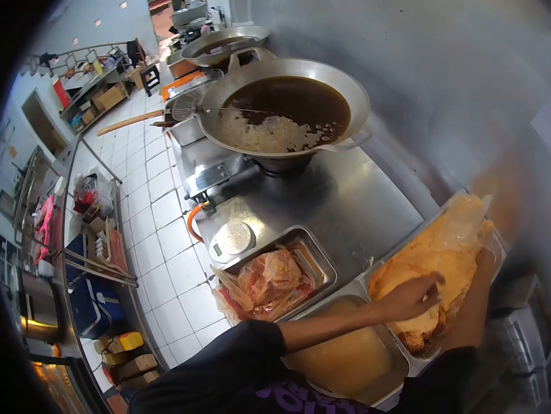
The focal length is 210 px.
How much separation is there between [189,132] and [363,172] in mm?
723

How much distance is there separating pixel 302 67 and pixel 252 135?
36.7 centimetres

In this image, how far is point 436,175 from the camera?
2.120ft

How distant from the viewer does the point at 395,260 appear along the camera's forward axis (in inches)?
21.68

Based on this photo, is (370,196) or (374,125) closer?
(370,196)

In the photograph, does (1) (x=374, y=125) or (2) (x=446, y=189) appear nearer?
(2) (x=446, y=189)

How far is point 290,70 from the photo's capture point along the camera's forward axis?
2.175 feet

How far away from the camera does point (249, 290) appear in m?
0.569

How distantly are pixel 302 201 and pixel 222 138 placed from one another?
345 mm

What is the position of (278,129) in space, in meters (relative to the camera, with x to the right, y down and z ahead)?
(0.003, -0.210, 0.554)

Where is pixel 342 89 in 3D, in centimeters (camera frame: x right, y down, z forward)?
(21.0, -39.9, 60.7)

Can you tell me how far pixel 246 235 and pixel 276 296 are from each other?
20.1 cm

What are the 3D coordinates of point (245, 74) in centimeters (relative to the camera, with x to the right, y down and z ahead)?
(-12.8, -47.0, 65.1)

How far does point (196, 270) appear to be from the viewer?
1.466m

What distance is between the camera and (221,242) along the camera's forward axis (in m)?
0.636

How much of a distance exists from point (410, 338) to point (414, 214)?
1.478ft

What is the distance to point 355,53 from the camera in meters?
0.726

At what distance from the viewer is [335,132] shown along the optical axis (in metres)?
0.541

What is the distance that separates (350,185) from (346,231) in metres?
0.181

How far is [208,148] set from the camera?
32.61 inches
